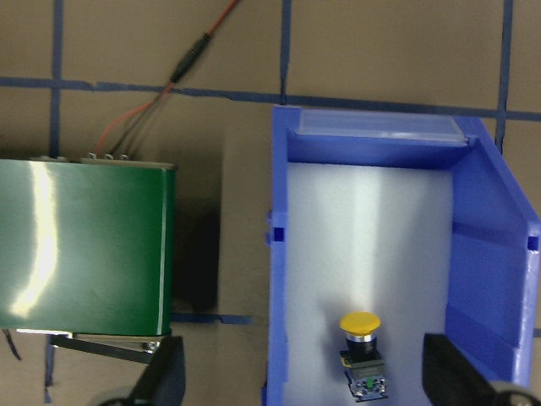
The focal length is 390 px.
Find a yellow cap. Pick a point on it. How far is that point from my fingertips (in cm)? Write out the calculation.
Where the fingertips would meet: at (301, 344), depth ≈ 16.0 cm
Yellow cap: at (359, 323), depth ≈ 38.1 cm
Forward = object depth - fingertip depth = 38.1 - 16.0 = 22.1 cm
Right of the fingertips ≈ 7.3 cm
Down from the fingertips ≈ 5.9 cm
Straight-line distance = sqrt(forward^2 + right^2 + down^2) = sqrt(22.1^2 + 7.3^2 + 5.9^2) = 24.0 cm
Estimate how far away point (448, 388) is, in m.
0.123
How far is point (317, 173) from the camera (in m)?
0.396
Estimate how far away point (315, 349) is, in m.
0.403
